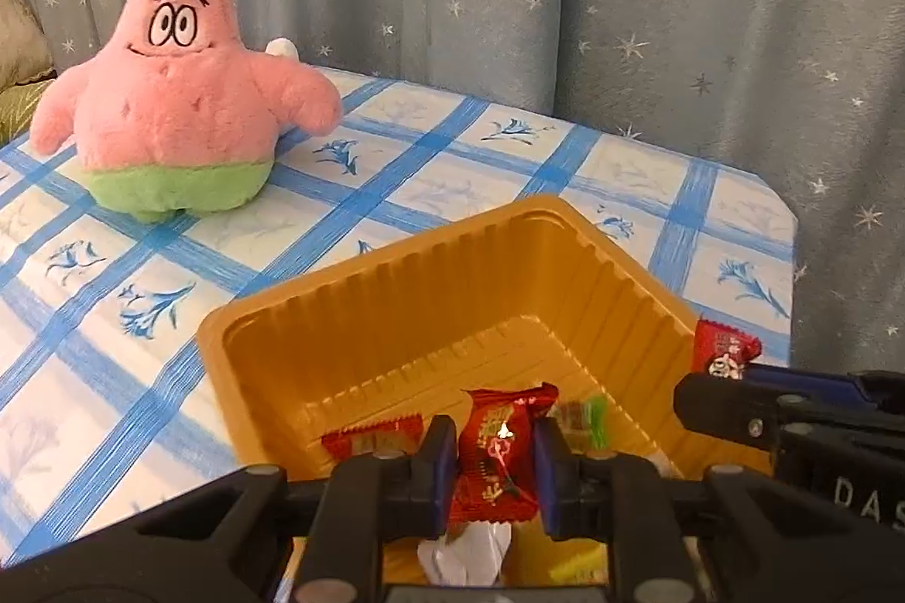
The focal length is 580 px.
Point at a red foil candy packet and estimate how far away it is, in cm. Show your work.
Position in the image: (493, 447)
Endpoints: (489, 521), (512, 392)
Size in pixels = sqrt((512 - 489)**2 + (521 - 392)**2) = 131 px
Actual size ~ 3.5 cm
Distance = focal length * actual size / size in pixels = 580 * 3.5 / 131 = 15.5 cm
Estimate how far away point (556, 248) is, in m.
0.328
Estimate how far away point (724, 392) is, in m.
0.162
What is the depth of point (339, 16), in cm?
67.7
